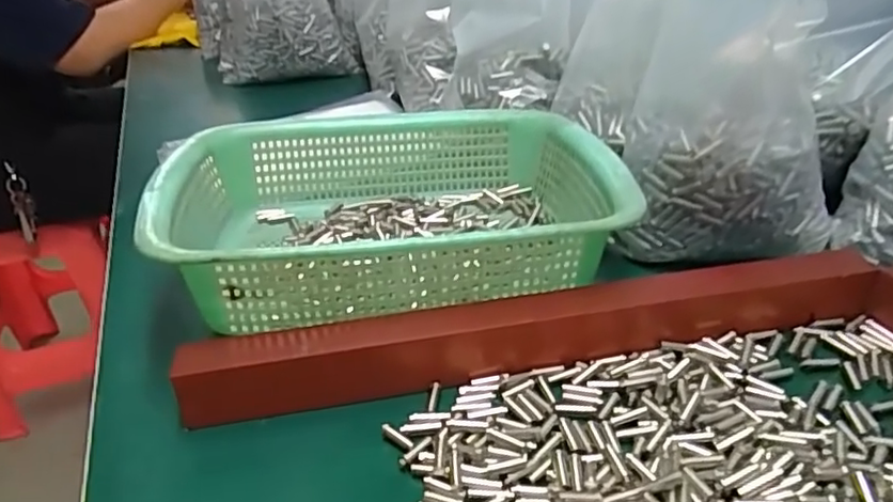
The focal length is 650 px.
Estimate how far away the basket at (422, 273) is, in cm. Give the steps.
Opposite edges: (134, 244), (631, 174)
Actual size: about 35.0 cm
Apparent size = sqrt((631 - 134)^2 + (244 - 174)^2) = 502 px
Distance from the camera = focal length * actual size / apparent size = 650 * 35.0 / 502 = 45.3 cm
